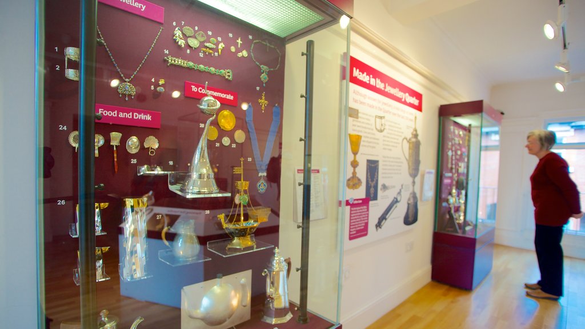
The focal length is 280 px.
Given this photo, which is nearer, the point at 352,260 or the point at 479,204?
the point at 352,260

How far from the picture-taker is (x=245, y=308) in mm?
1276

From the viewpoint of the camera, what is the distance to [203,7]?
1.15 m

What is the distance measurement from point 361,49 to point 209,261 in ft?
6.17

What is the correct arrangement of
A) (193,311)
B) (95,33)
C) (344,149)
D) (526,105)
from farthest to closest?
1. (526,105)
2. (344,149)
3. (193,311)
4. (95,33)

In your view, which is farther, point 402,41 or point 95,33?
point 402,41

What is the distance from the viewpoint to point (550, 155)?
2926 mm

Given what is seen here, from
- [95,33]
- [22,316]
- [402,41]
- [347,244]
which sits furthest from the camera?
[402,41]

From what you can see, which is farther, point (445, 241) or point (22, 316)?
point (445, 241)

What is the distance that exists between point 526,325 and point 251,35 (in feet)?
11.1

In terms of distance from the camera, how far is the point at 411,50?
294 centimetres

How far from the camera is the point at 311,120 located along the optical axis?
1439mm

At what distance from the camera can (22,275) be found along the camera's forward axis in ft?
2.86

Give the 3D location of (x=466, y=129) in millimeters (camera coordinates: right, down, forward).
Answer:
(2250, -447, 3625)

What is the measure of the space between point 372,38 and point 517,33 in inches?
104

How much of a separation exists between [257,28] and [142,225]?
101cm

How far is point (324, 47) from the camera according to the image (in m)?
1.49

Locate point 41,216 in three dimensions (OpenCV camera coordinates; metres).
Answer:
(-0.75, 0.16, 0.84)

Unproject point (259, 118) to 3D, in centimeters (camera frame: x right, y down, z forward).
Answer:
(-16, -22, 137)

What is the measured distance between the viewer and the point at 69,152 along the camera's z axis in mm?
875

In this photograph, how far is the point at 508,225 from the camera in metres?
5.68

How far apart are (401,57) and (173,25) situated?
2281mm

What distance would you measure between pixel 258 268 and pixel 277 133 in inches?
26.9
